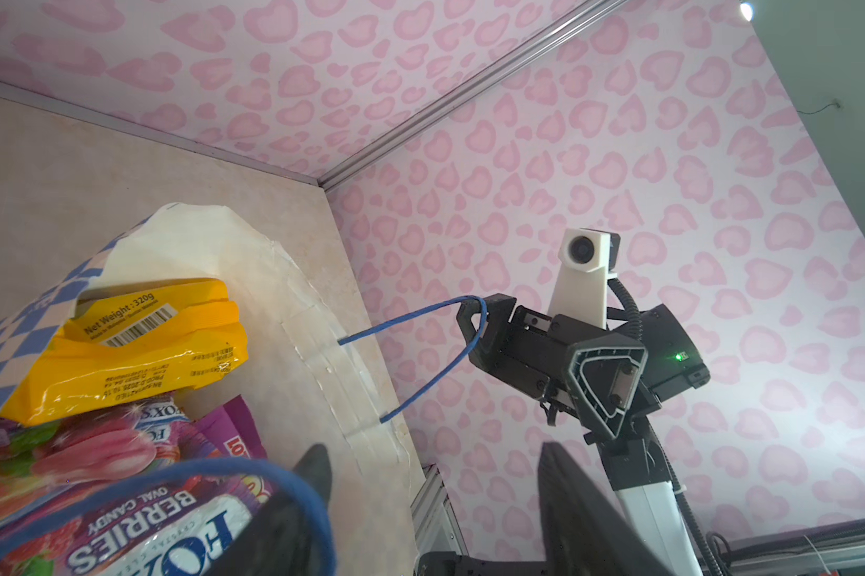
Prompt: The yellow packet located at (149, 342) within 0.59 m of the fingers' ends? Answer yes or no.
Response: yes

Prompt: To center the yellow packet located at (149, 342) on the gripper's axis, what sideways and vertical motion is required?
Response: 0.189 m to the left, 0.066 m down

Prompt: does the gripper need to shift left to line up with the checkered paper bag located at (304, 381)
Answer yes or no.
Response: yes

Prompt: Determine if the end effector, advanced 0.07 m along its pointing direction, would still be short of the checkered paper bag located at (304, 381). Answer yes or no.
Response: yes

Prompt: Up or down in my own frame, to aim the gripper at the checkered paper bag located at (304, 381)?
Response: down

